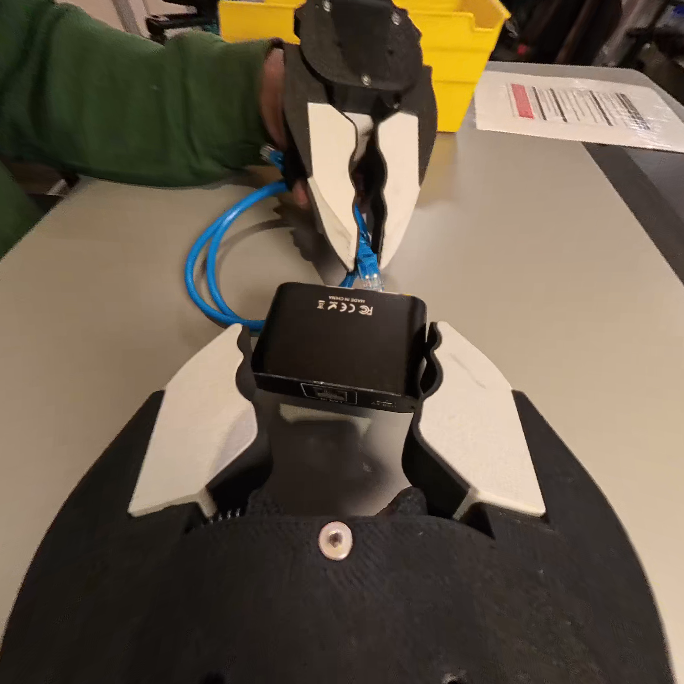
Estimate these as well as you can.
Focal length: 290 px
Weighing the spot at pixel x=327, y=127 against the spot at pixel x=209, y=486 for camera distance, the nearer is the spot at pixel x=209, y=486.
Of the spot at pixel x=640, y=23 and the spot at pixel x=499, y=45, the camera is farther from the spot at pixel x=499, y=45.
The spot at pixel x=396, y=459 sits 0.164 meters from the camera.
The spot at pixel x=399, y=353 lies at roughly 0.120 meters from the camera.
